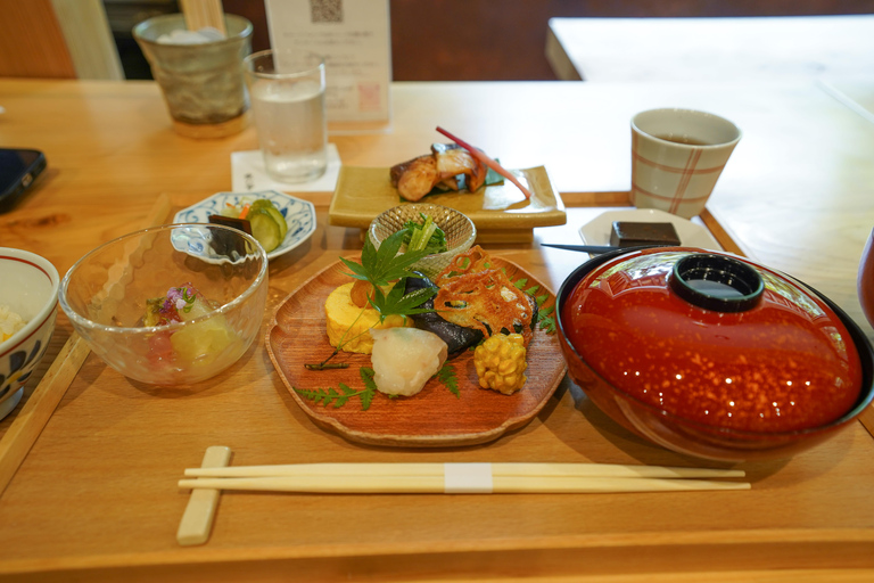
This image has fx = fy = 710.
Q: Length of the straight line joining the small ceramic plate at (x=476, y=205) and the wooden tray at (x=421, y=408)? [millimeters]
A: 176
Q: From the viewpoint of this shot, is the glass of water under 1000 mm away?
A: Yep
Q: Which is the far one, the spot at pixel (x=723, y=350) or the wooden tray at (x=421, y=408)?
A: wooden tray at (x=421, y=408)
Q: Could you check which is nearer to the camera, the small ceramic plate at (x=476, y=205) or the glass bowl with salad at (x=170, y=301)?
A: glass bowl with salad
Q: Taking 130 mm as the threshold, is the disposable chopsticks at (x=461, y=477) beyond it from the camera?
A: Yep
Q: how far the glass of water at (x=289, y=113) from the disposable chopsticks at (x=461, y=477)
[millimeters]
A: 332
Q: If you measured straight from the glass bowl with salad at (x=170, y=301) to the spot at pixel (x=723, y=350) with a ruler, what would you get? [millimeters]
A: 249
